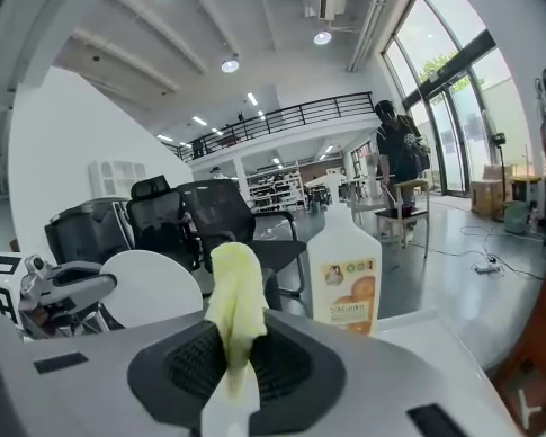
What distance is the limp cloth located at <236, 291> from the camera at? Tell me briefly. Around 0.09 m.
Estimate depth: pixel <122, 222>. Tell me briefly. 1.06 m or so.
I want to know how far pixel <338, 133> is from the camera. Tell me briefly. 5.39 m or so.
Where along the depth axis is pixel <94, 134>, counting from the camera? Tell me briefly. About 1.58 m.
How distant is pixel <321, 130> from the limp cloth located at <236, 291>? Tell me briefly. Close to 6.25 m.
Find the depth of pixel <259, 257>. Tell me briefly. The camera is 0.94 m from pixel <259, 257>.
